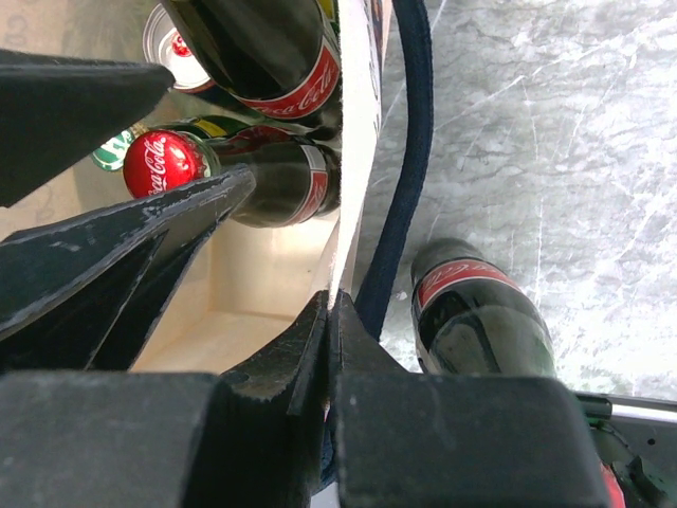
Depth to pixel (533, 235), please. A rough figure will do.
35 centimetres
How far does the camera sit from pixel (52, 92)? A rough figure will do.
11 centimetres
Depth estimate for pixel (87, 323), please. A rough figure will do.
11 centimetres
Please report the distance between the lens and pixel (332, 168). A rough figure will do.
27 centimetres
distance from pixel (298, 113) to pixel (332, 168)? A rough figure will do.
5 centimetres
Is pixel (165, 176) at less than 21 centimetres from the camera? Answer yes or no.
Yes
